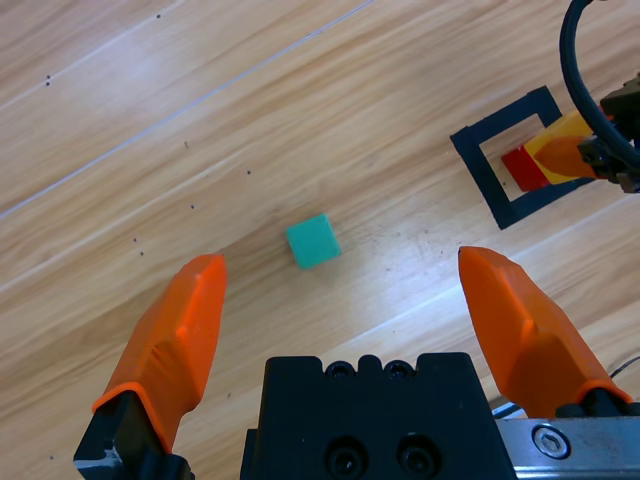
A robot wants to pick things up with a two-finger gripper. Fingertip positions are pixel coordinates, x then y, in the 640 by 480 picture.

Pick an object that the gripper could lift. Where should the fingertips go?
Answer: [[286, 253], [345, 229]]

